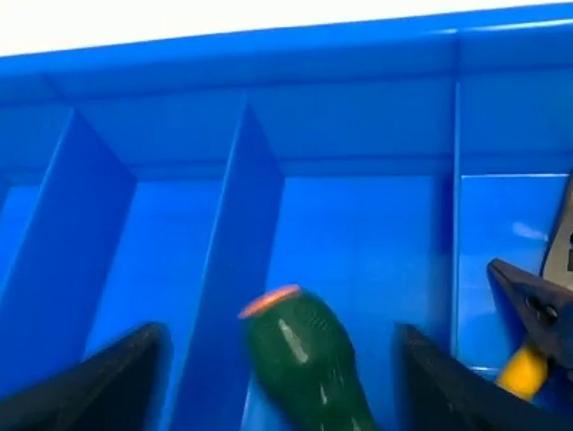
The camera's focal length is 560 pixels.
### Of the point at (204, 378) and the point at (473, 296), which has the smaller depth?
Should be the point at (204, 378).

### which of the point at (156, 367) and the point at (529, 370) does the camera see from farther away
The farther one is the point at (529, 370).

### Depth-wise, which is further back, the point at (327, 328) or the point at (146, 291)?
The more distant is the point at (146, 291).

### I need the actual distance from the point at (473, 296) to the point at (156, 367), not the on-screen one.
I'd say 13.2 cm.

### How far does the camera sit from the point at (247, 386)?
Roughly 22.0 cm.

